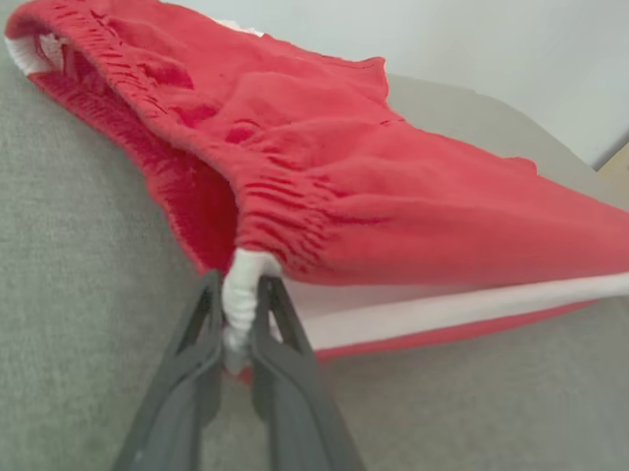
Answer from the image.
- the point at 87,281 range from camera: 13.9 cm
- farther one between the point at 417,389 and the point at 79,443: the point at 417,389
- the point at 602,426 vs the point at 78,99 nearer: the point at 78,99
